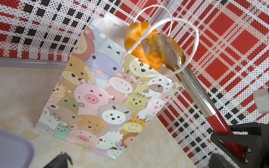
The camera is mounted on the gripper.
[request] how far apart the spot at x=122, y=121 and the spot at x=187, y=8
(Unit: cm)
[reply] 60.5
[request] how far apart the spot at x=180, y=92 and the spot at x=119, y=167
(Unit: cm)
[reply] 44.6
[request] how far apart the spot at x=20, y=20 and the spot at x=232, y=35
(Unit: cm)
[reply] 74.4
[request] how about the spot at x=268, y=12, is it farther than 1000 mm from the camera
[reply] nope
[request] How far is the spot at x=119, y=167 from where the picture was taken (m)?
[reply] 0.399
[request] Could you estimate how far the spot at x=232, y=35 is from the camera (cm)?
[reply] 58.8
